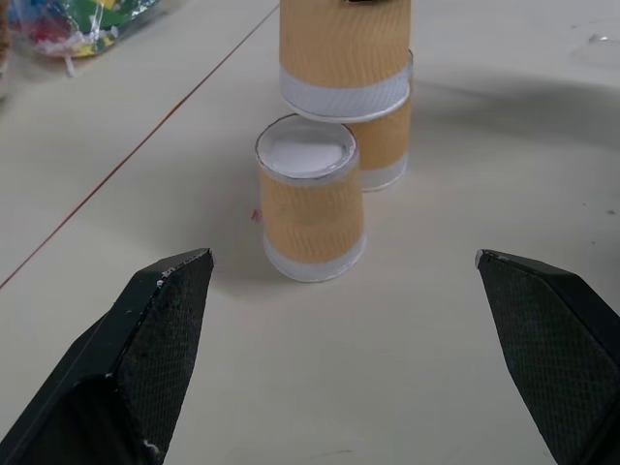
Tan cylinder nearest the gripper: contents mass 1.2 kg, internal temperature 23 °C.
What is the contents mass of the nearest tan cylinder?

1.2 kg

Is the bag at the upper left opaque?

No, it's see-through.

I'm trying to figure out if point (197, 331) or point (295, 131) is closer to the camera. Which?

point (197, 331)

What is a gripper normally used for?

It is used to grasp and hold objects so they can be moved.

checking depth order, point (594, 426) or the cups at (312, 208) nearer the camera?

point (594, 426)

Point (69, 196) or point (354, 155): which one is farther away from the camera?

point (69, 196)

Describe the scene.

Several tan cylinders with white bands stand on a pale, smooth surface, with one overlapping the others at the top of the view. Two black gripper fingers reach in from the lower corners. A thin reddish line crosses the surface on the left, and a clear bag of colorful items sits in the upper left corner.

